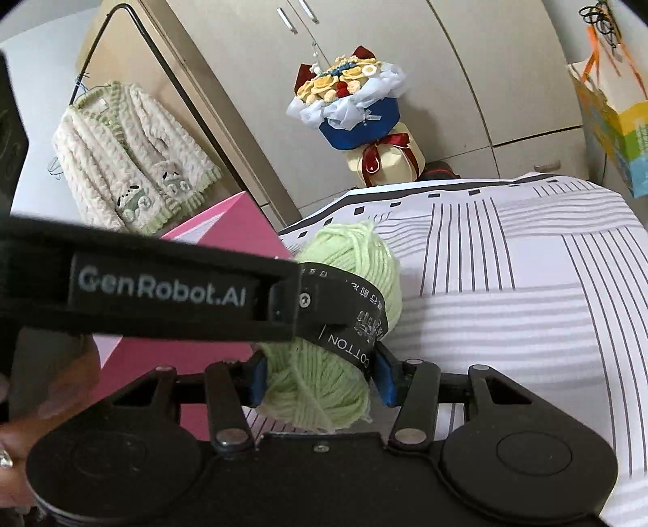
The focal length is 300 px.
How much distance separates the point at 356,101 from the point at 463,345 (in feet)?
1.82

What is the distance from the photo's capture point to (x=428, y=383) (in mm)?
81

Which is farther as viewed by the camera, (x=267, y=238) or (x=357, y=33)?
(x=357, y=33)

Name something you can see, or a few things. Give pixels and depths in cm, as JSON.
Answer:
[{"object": "knitted cardigan", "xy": [130, 158], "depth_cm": 86.9}]

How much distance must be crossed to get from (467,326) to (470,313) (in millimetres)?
11

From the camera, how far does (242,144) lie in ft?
3.68

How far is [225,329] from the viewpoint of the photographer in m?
0.06

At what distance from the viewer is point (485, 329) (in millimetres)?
174

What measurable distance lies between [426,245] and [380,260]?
14.2cm

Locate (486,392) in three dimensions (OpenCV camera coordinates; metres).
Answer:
(0.046, 0.031, 0.071)

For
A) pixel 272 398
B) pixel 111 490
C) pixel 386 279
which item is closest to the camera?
pixel 111 490

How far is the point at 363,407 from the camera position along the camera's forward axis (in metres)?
0.12

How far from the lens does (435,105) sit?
71.3 cm

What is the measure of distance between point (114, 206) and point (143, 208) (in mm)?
112

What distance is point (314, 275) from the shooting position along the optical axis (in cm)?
13.4

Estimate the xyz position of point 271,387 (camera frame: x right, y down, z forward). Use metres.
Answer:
(-0.019, 0.042, 0.115)

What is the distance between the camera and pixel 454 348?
0.18m

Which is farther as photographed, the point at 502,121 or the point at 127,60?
the point at 127,60
